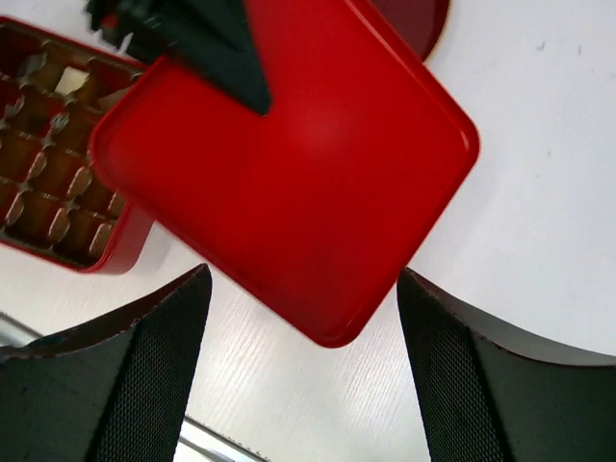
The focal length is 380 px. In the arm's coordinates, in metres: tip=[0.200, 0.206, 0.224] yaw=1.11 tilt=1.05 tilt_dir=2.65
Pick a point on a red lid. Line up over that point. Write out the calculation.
Red lid: at (311, 201)
Spot straight below the gripper: (299, 283)
Gap right in the picture ~ 0.007 m
Gap up in the picture ~ 0.049 m
Picture right, in the arm's axes = (cos(yaw), sin(yaw)) = (cos(1.11), sin(1.11)) = (0.445, 0.896)
Picture up, in the arm's axes = (-sin(yaw), cos(yaw)) = (-0.896, 0.445)
Move = gap right * picture right + gap up * picture up = 0.007 * (0.445, 0.896) + 0.049 * (-0.896, 0.445) = (-0.041, 0.028) m
New position = tip + move = (0.200, 0.206) + (-0.041, 0.028) = (0.159, 0.234) m
Distance to move = sqrt((-0.041)**2 + 0.028**2) = 0.050 m
Already lined up (within 0.02 m)? 0.050 >= 0.02, so no
